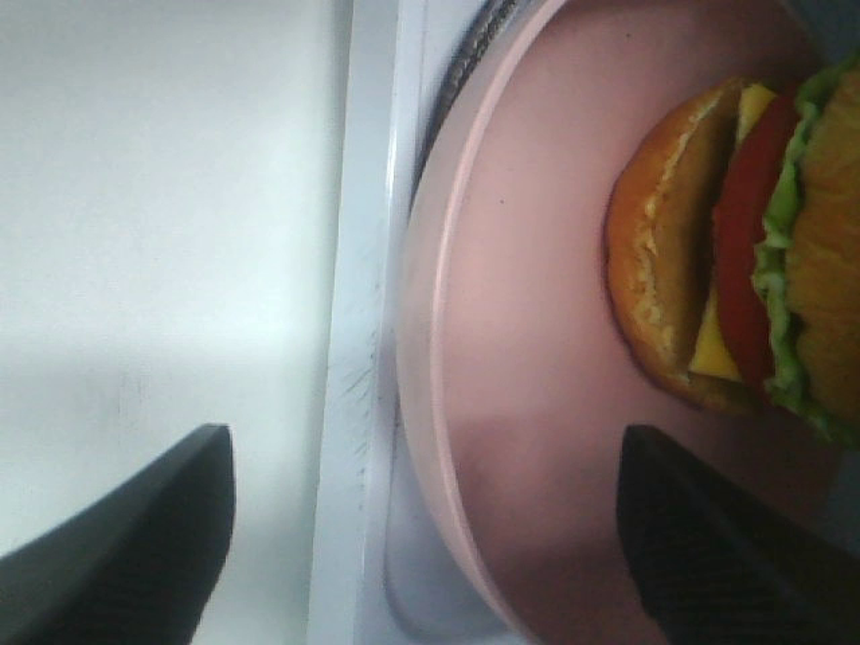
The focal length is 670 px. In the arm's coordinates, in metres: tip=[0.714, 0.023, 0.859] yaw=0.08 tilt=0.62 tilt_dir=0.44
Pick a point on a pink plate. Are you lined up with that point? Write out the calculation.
Pink plate: at (536, 350)
Going straight down, the gripper lands at: (231, 352)
Offset right in the picture ≈ 0.075 m
Offset up in the picture ≈ 0.002 m
Picture right, in the arm's axes = (cos(yaw), sin(yaw)) = (cos(0.08), sin(0.08)) = (0.997, 0.080)
Picture up, in the arm's axes = (-sin(yaw), cos(yaw)) = (-0.080, 0.997)
Move = offset right × picture right + offset up × picture up = 0.075 × (0.997, 0.080) + 0.002 × (-0.080, 0.997) = (0.075, 0.008) m
New position = tip + move = (0.714, 0.023) + (0.075, 0.008) = (0.789, 0.031) m
Length of the move = √(0.075² + 0.008²) = 0.075 m
Lined up (within 0.02 m)? 0.075 ≥ 0.02, so no
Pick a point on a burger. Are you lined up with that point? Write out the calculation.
Burger: at (754, 255)
Going straight down, the gripper lands at: (231, 352)
Offset right in the picture ≈ 0.099 m
Offset up in the picture ≈ 0.033 m
Picture right, in the arm's axes = (cos(yaw), sin(yaw)) = (cos(0.08), sin(0.08)) = (0.997, 0.080)
Picture up, in the arm's axes = (-sin(yaw), cos(yaw)) = (-0.080, 0.997)
Move = offset right × picture right + offset up × picture up = 0.099 × (0.997, 0.080) + 0.033 × (-0.080, 0.997) = (0.096, 0.041) m
New position = tip + move = (0.714, 0.023) + (0.096, 0.041) = (0.810, 0.064) m
Length of the move = √(0.096² + 0.041²) = 0.104 m
Lined up (within 0.02 m)? 0.104 ≥ 0.02, so no
